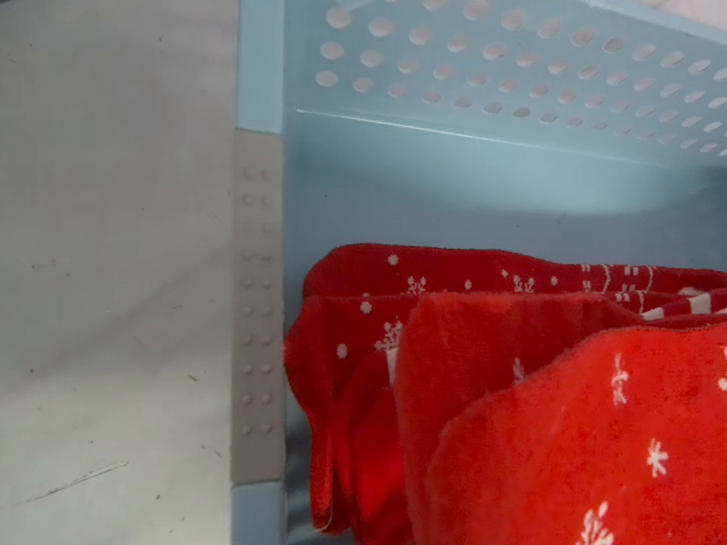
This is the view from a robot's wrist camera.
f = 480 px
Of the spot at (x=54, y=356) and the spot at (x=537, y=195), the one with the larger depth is the spot at (x=537, y=195).
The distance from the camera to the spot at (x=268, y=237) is 12.4 cm.
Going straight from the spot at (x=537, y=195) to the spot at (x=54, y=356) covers 21.0 cm.
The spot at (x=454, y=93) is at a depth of 20.9 cm.
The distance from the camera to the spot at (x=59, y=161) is 20.2 cm.
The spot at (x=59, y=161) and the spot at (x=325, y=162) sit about 9.5 cm from each other.
